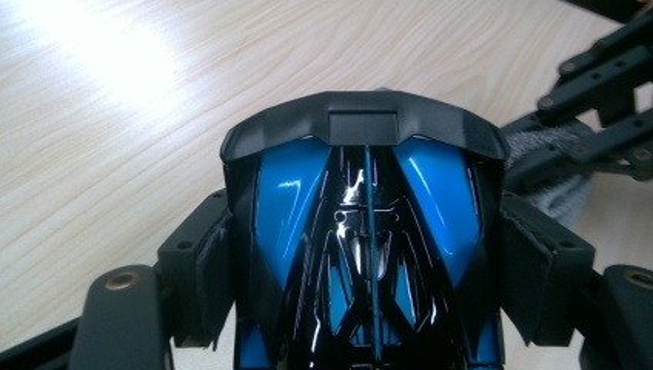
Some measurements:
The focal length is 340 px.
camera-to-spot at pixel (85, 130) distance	8.5 inches.
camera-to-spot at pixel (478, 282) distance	2.9 inches.
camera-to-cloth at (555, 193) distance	7.1 inches.
